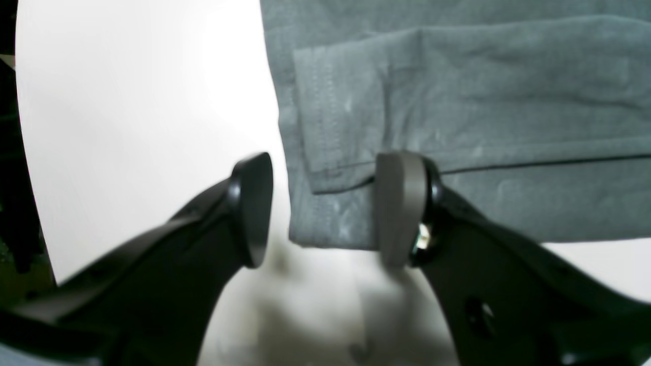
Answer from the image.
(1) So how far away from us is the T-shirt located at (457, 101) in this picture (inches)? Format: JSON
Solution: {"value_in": 5.3}
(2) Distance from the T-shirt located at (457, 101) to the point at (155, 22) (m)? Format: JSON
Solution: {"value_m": 0.175}
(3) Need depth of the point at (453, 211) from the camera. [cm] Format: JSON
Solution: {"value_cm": 7.9}
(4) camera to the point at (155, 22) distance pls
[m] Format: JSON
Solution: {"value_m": 0.160}
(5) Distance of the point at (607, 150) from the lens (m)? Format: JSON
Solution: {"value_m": 0.127}
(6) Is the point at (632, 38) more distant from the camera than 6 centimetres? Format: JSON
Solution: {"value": true}
